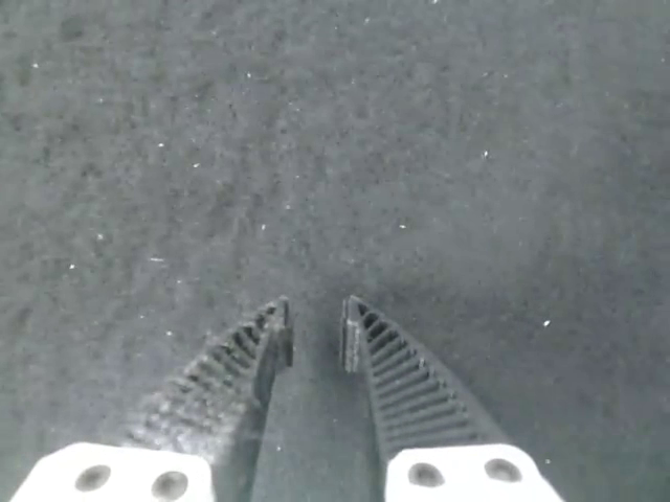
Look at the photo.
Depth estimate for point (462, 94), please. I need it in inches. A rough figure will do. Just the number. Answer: 5
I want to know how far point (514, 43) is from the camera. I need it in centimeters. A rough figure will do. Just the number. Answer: 14
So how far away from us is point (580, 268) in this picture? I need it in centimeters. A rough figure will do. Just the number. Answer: 13
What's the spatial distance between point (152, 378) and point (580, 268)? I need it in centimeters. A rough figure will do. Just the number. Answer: 12
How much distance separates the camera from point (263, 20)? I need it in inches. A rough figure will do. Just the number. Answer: 6
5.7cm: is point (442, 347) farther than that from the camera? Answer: yes
